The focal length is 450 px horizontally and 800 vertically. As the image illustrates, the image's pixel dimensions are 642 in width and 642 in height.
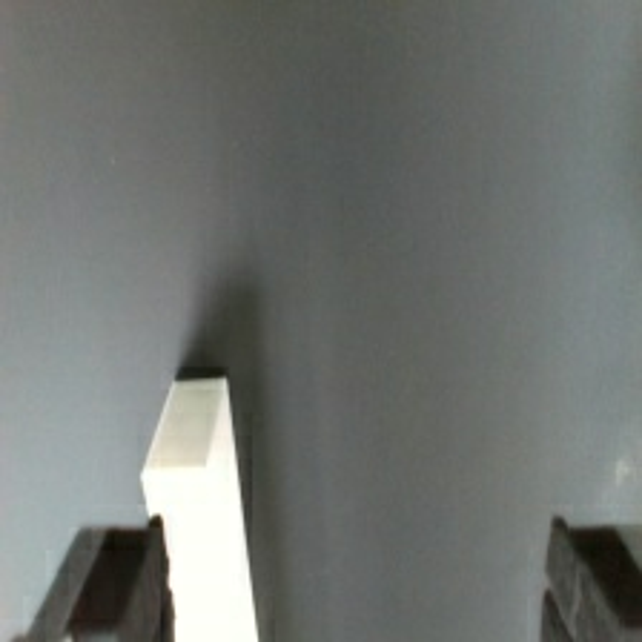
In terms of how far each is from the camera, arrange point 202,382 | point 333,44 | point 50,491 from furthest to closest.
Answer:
1. point 50,491
2. point 202,382
3. point 333,44

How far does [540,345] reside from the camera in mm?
160

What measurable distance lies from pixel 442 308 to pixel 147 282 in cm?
10.4

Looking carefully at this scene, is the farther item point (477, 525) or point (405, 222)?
point (477, 525)

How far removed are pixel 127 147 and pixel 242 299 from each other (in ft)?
0.151

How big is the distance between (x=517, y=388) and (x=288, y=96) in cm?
10.0

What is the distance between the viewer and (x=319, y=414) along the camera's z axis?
17.1 cm

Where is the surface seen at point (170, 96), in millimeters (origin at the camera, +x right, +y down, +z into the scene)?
(-49, -39, 142)

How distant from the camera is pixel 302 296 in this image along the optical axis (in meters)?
0.159

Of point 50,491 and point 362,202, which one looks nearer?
point 362,202

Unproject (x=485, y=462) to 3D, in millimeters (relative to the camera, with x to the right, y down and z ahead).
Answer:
(62, 32, 175)

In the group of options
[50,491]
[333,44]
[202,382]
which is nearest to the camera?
[333,44]

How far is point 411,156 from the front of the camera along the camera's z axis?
5.67 inches

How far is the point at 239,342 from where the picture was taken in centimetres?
16.4

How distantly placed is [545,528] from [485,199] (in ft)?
0.281

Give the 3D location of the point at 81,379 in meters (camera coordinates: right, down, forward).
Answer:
(-0.092, 0.014, 0.171)

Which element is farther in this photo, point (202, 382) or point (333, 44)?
point (202, 382)

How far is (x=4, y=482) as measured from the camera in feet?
0.609

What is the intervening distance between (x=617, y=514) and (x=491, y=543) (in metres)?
0.049

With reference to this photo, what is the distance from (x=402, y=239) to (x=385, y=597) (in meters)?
0.093

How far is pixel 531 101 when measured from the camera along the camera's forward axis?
0.454ft

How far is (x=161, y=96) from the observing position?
0.142m

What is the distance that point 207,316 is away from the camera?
162 mm
